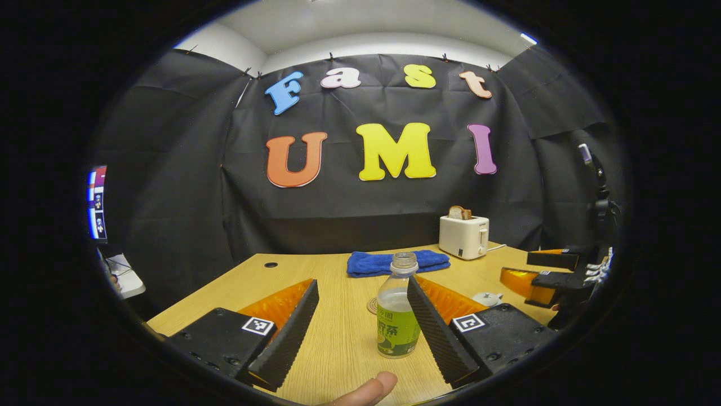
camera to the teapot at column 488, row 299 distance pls 25.3 cm
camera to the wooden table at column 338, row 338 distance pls 22.6 cm
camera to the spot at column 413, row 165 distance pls 70.3 cm
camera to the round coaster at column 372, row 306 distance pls 32.7 cm
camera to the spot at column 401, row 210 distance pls 70.0 cm
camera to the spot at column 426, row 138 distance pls 70.5 cm
